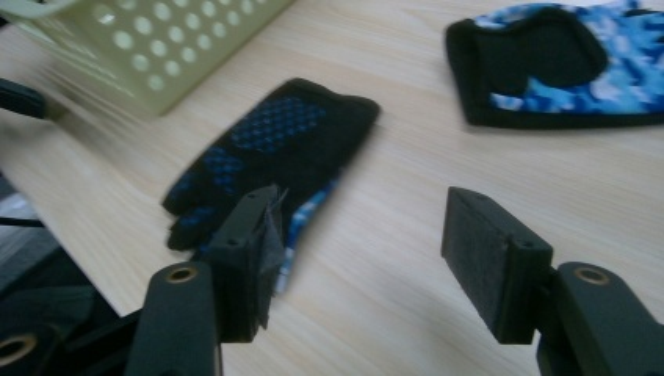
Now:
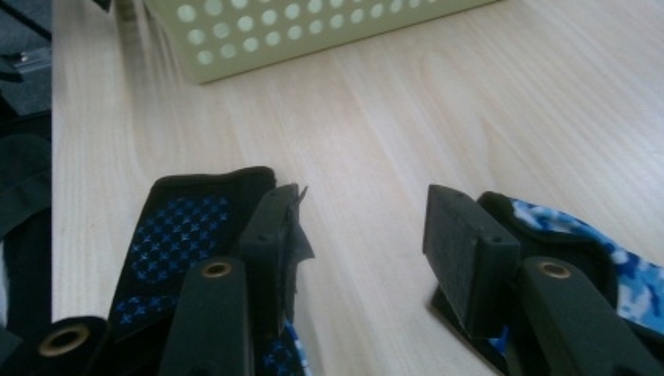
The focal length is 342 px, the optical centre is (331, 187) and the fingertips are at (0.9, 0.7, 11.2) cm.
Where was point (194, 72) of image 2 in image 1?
[151, 104]
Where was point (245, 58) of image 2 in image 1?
[190, 70]
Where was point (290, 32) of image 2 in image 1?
[215, 30]
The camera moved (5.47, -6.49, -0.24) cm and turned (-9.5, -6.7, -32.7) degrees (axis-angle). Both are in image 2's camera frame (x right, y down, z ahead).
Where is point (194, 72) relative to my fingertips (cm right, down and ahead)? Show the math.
In image 1: (151, 104)
Lens distortion: small
Corrected for the turn = (151, 104) rotated by (9.5, 6.7, 32.7) degrees = (276, -29)
Disparity in y = -29 - 72 = -101 px
Pixels from centre = -29 - 187 = -216 px
Depth = (focal length * move down - pixels from centre * move ahead) / disparity = (342 * (-6.49) - (-216) * (-0.24)) / (-101) = (-2219.58 - 51.84) / (-101) = -2271.42 / (-101) = 22.5 cm
Right of the camera = (x - centre x) * depth / focal length = (194 - 331) * 22.5 / 342 = -9.0 cm
Down from the camera = (y - centre y) * depth / focal length = (72 - 187) * 22.5 / 342 = -7.6 cm
From the fingertips = (right, down, depth) - fingertips = (-9.0, -7.6, 22.5) - (0.9, 0.7, 11.2) = (-9.9, -8.3, 11.3) cm
Would the fingertips close on that exact spot? no
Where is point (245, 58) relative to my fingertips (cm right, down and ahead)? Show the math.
In image 1: (190, 70)
Lens distortion: small
Corrected for the turn = (190, 70) rotated by (9.5, 6.7, 32.7) degrees = (328, -42)
Disparity in y = -42 - 58 = -100 px
Pixels from centre = -42 - 187 = -229 px
Depth = (focal length * move down - pixels from centre * move ahead) / disparity = (342 * (-6.49) - (-229) * (-0.24)) / (-100) = (-2219.58 - 54.96) / (-100) = -2274.54 / (-100) = 22.7 cm
Right of the camera = (x - centre x) * depth / focal length = (245 - 331) * 22.7 / 342 = -5.7 cm
Down from the camera = (y - centre y) * depth / focal length = (58 - 187) * 22.7 / 342 = -8.6 cm
From the fingertips = (right, down, depth) - fingertips = (-5.7, -8.6, 22.7) - (0.9, 0.7, 11.2) = (-6.6, -9.3, 11.5) cm
Would the fingertips close on that exact spot? no
